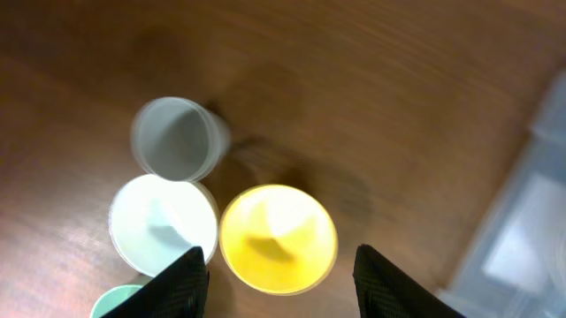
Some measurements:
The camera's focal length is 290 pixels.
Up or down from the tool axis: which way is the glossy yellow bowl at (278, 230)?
down
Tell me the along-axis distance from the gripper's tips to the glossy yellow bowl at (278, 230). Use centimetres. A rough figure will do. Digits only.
20
